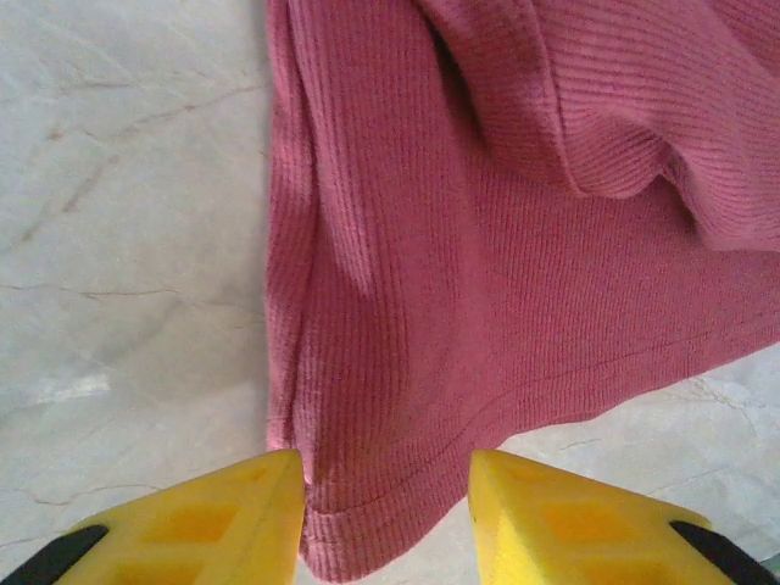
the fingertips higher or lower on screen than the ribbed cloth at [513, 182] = Lower
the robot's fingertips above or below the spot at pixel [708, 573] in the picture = Above
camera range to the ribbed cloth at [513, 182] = 11.7 centimetres
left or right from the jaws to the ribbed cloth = Right
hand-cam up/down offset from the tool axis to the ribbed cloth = Up 4.6 centimetres
